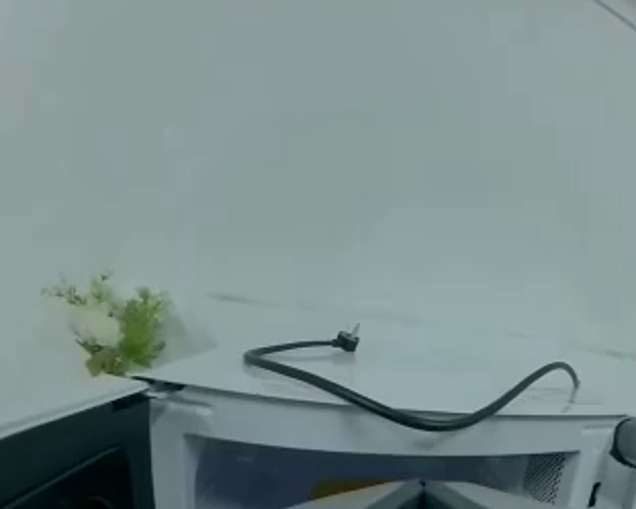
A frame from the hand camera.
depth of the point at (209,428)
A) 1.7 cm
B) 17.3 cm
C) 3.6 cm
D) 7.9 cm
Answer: B
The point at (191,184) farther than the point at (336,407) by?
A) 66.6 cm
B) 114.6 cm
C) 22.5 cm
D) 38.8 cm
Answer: D
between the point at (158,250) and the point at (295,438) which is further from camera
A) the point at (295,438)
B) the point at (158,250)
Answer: B
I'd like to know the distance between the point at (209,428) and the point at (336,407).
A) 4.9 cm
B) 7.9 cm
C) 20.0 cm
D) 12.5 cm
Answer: B
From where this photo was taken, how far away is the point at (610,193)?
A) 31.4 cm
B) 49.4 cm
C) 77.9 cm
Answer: B
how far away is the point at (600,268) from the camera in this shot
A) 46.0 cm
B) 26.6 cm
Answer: A
